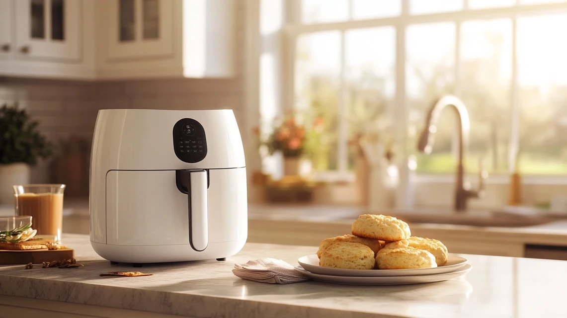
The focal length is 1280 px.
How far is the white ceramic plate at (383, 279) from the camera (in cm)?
219.0
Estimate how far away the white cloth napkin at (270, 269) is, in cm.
224.8
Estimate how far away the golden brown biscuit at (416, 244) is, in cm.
227.6
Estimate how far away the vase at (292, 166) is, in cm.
481.4
